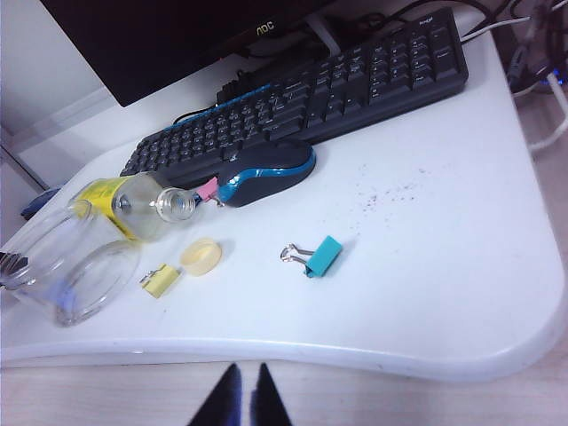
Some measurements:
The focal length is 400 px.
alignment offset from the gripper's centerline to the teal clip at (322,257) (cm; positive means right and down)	(+2.7, +7.1)
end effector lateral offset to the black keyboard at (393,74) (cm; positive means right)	+9.7
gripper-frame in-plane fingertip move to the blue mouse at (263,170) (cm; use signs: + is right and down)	(-1.9, +6.8)
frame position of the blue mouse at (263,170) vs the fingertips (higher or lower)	higher
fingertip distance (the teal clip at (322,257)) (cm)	15.4
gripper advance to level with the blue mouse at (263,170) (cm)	24.9
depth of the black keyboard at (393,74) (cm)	36.6
